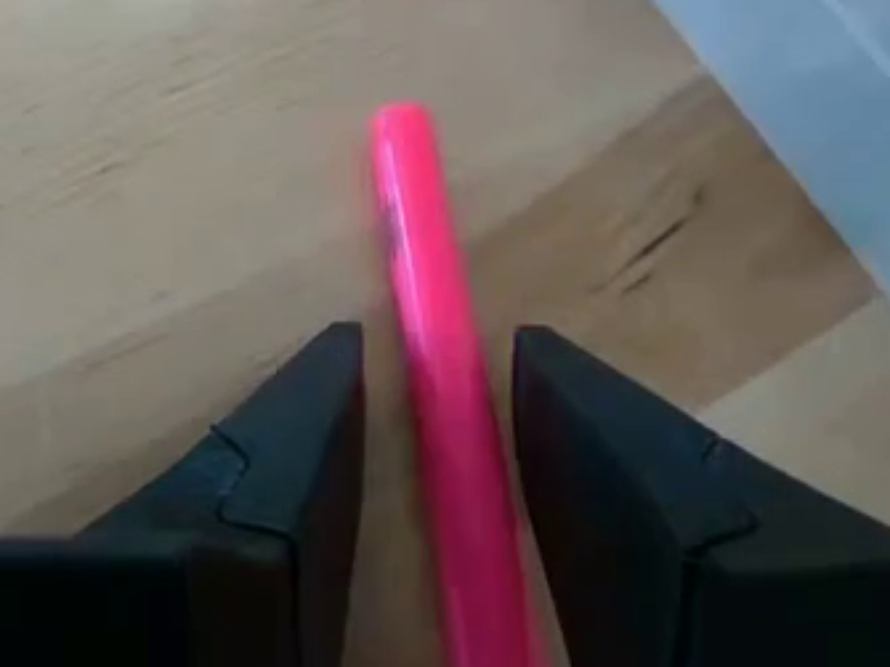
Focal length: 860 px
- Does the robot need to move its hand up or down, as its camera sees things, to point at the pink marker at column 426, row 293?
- Up
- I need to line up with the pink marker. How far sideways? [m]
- Left 0.003 metres
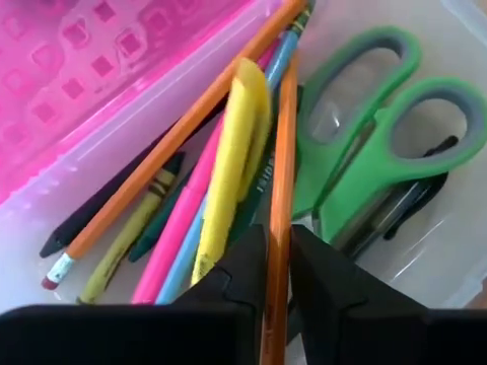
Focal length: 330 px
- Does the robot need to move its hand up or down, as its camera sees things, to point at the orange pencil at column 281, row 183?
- Up
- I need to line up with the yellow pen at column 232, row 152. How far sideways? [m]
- Left 0.016 metres
